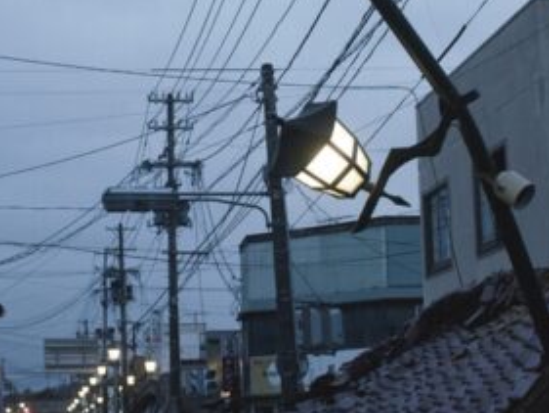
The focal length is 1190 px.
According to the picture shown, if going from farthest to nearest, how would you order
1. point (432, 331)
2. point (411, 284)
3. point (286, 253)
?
point (411, 284) → point (286, 253) → point (432, 331)

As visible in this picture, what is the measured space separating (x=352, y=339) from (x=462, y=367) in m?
40.2

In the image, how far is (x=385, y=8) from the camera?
7.47m

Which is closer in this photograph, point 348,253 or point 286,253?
point 286,253

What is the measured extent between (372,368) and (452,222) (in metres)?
7.82

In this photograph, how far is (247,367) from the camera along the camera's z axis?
184ft

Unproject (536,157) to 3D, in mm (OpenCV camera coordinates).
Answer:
(4498, -844, 20534)

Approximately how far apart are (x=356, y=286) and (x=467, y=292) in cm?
3838

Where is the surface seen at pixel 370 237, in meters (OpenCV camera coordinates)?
(4.27, 1.38, 53.29)

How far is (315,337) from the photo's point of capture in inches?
1915

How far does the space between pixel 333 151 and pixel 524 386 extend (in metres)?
3.47

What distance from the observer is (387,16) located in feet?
24.7

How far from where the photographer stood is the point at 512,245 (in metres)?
7.76

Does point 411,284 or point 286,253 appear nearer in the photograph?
point 286,253

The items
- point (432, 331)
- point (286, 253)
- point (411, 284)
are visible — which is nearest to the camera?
point (432, 331)

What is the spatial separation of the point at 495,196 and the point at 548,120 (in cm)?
1289

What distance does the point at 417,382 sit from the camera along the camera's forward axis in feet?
45.4

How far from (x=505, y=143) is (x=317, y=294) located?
3275 cm

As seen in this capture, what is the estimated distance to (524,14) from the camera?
21071 millimetres

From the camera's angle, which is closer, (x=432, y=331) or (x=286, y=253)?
(x=432, y=331)

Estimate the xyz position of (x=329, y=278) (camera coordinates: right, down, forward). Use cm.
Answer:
(248, 327, 5422)

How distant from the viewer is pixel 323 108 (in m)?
8.11

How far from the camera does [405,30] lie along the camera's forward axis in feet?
24.7
